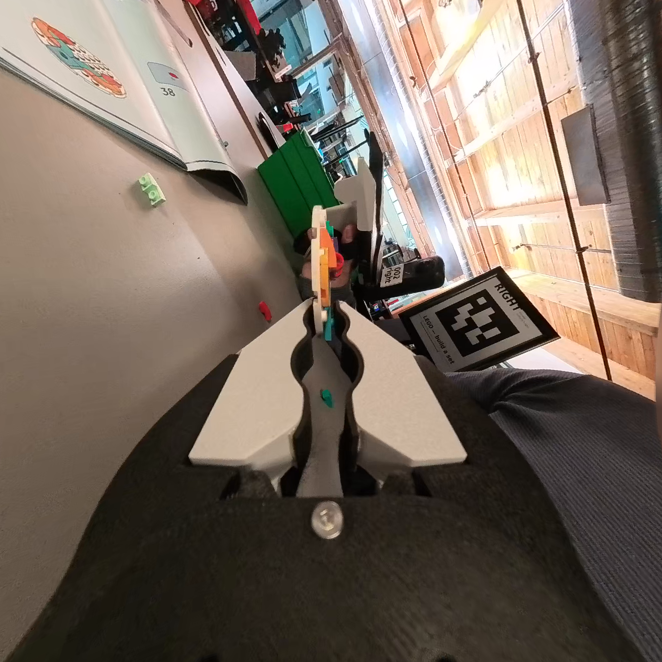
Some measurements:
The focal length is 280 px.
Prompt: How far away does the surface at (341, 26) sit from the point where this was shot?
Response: 196.2 inches

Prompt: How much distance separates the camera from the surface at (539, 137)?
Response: 139.6 inches

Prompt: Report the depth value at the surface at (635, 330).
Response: 127.4 inches

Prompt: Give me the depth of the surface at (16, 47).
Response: 4.8 inches

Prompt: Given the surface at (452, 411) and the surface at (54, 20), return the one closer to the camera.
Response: the surface at (452, 411)

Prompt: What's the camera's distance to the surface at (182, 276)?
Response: 6.4 inches

